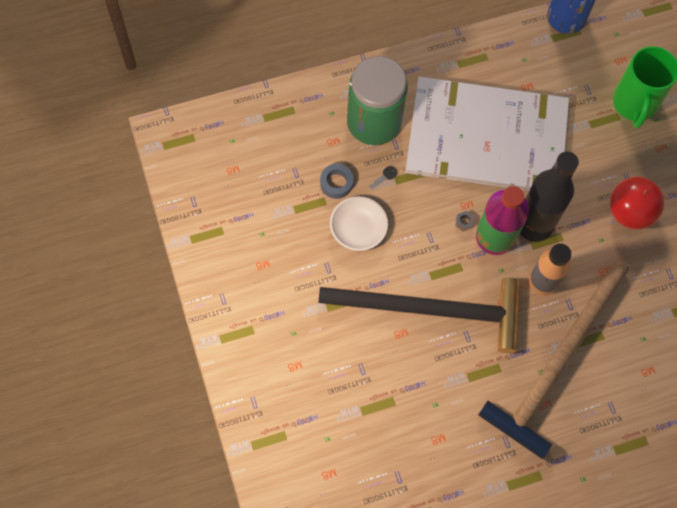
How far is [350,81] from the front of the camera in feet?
5.39

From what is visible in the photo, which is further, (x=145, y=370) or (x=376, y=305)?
(x=145, y=370)

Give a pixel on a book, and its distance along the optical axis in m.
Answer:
[484, 133], 1.738 m

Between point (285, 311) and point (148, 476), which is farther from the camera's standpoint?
point (148, 476)

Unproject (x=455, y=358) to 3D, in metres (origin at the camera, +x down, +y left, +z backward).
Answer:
(0.155, -0.173, -1.625)

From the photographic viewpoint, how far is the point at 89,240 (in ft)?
8.73

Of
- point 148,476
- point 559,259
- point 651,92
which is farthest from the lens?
point 148,476

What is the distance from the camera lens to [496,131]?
1.74 meters

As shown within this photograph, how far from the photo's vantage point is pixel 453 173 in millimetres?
1713

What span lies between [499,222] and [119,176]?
4.568 ft

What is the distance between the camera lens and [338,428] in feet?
5.20

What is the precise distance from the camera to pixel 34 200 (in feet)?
8.84

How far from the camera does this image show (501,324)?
5.323 feet

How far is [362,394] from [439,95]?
1.643 ft

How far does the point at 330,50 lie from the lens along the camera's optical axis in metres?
2.86

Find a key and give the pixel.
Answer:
[385, 176]

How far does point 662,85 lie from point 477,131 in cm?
30.6

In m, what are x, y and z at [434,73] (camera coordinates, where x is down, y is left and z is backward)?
(-0.295, -0.157, -1.787)

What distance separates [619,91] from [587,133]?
82 millimetres
